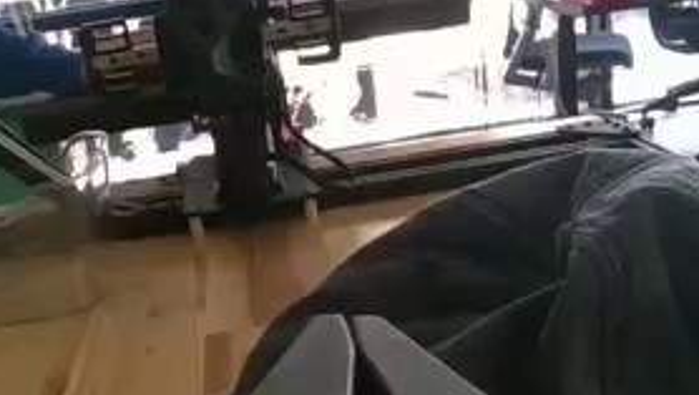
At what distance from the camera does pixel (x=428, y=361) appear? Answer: approx. 9.0 centimetres
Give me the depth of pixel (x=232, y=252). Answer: approx. 69.1 centimetres
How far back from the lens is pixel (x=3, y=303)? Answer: approx. 63.5 centimetres
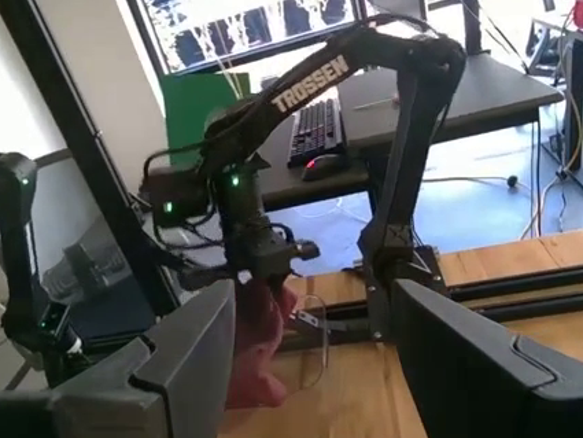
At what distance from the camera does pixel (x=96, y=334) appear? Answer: approx. 84.0 centimetres
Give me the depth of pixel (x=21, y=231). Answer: approx. 63.6 centimetres
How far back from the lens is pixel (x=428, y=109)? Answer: approx. 52.0 centimetres
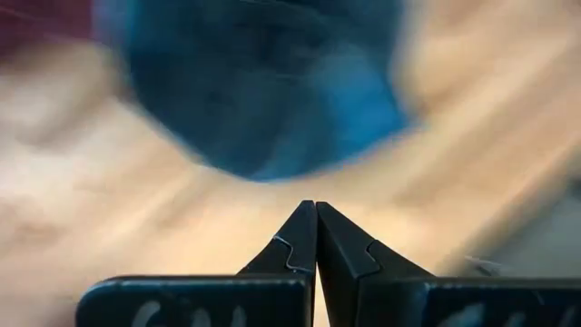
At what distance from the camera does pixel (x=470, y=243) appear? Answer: approx. 28.2 centimetres
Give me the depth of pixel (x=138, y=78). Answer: approx. 22.4 centimetres
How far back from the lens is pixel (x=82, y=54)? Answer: approx. 21.7 centimetres
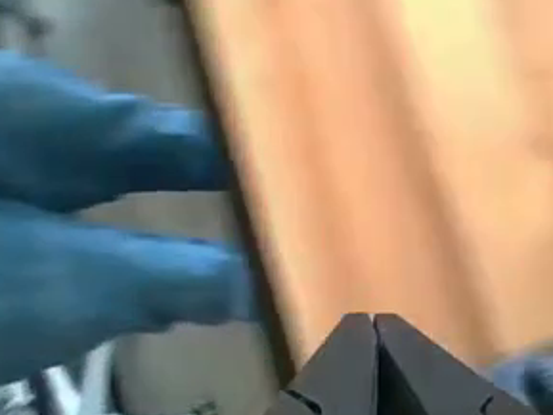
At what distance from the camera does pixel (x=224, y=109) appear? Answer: approx. 30.4 centimetres
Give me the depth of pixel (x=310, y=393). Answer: approx. 7.2 centimetres
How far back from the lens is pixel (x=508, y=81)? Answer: approx. 20.9 centimetres
